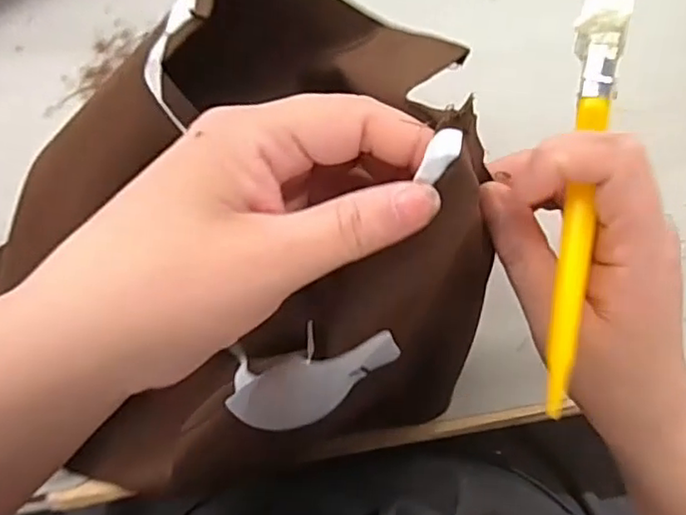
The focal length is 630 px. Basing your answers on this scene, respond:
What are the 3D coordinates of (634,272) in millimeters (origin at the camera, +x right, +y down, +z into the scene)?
(103, 5, 205)

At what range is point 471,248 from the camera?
8.99 inches

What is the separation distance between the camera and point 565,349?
0.208m

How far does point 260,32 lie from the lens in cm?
32.4

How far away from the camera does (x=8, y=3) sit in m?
0.394

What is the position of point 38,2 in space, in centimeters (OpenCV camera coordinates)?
(-16.6, -14.3, 39.5)

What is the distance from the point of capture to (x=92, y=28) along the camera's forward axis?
0.396 metres

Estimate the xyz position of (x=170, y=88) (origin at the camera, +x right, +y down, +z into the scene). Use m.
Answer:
(-0.070, -0.071, 0.286)

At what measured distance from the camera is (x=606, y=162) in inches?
7.65

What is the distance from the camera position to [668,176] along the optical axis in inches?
14.31

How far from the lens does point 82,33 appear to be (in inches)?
15.58

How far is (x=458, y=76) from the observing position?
253mm
